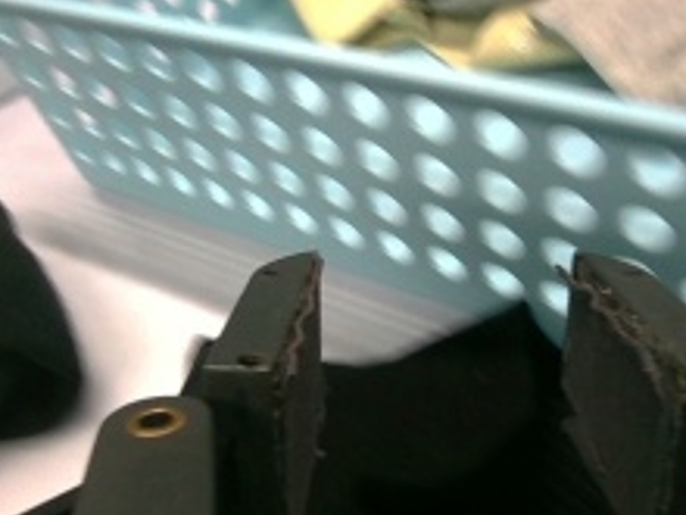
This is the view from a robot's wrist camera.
**Question:** how far between the black sock at pixel (431, 435) and the basket at pixel (600, 182)
[A] 6.8 centimetres [B] 11.9 centimetres
**Answer:** [A]

**Question:** Need to know if the black sock at pixel (431, 435) is further from the camera than the basket at pixel (600, 182).
[A] No [B] Yes
**Answer:** [B]

**Question:** The surface at (54, 210) is further than the surface at (643, 444) by how much?
[A] 8.7 centimetres [B] 17.4 centimetres [C] 4.4 centimetres [D] 2.2 centimetres
**Answer:** [B]

